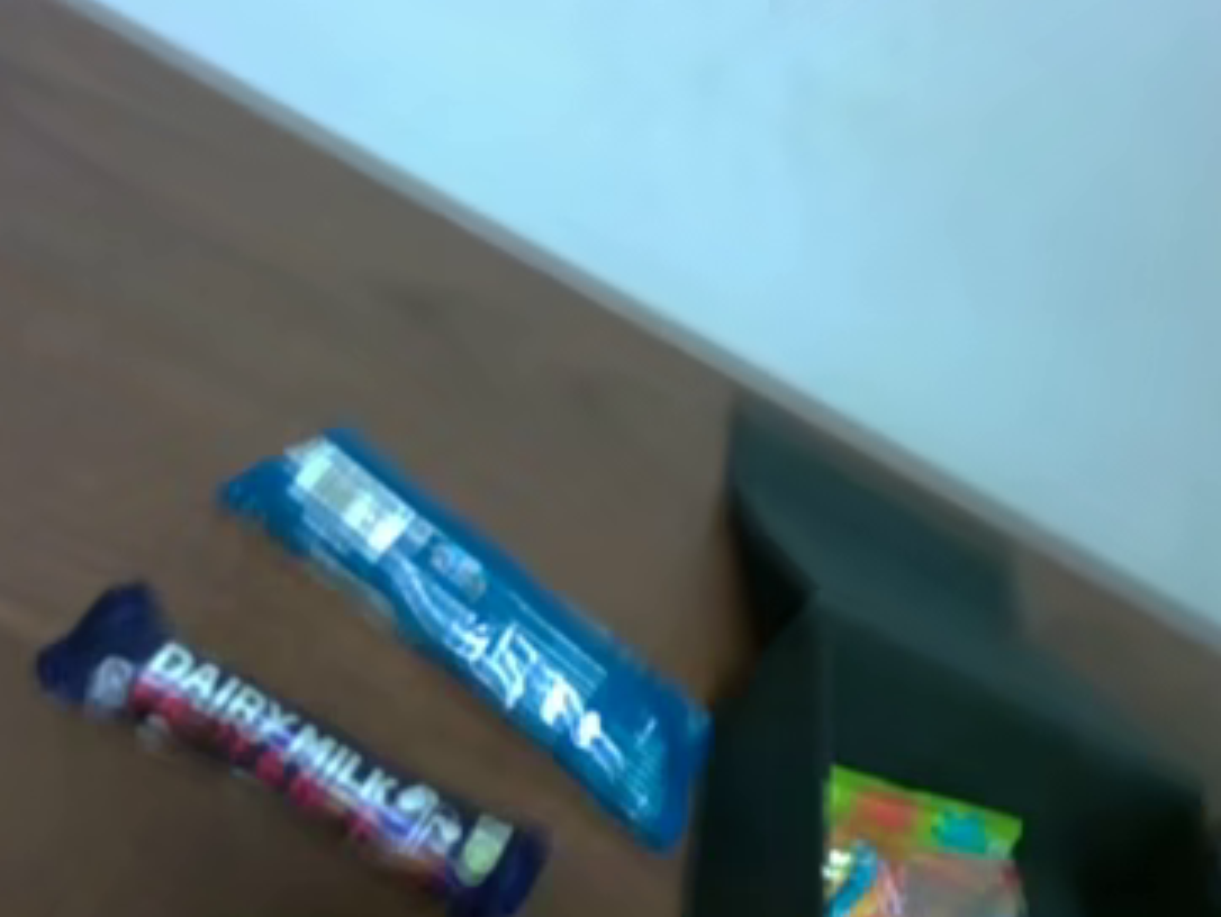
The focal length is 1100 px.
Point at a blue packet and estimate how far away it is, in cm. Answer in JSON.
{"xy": [548, 669], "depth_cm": 36.3}
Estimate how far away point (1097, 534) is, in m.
0.732
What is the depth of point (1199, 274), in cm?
60.6
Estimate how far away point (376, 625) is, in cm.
37.4
